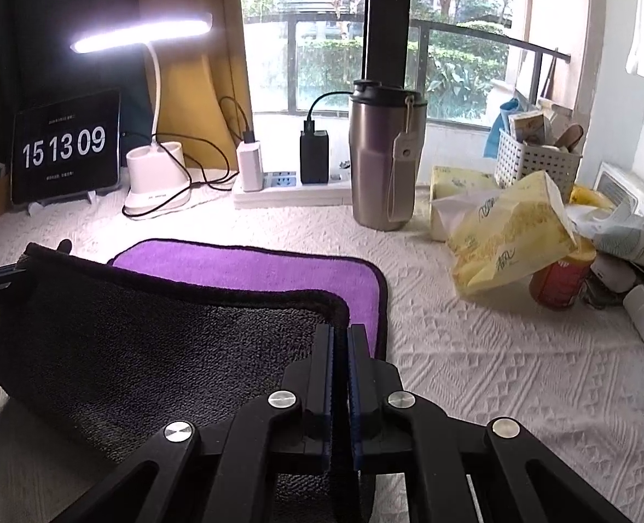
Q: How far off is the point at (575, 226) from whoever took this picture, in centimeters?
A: roughly 28 centimeters
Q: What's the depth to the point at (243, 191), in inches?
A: roughly 17 inches
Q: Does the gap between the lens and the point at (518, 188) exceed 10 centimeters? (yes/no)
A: yes
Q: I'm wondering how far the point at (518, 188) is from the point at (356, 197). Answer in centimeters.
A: roughly 20 centimeters
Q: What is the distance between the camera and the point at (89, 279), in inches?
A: roughly 7 inches
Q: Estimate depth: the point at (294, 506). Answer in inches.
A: roughly 4 inches
